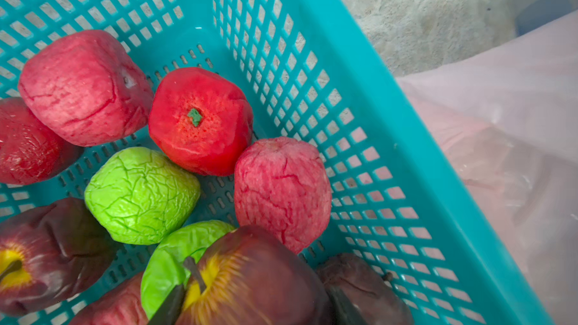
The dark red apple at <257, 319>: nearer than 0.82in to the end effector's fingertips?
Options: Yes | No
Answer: No
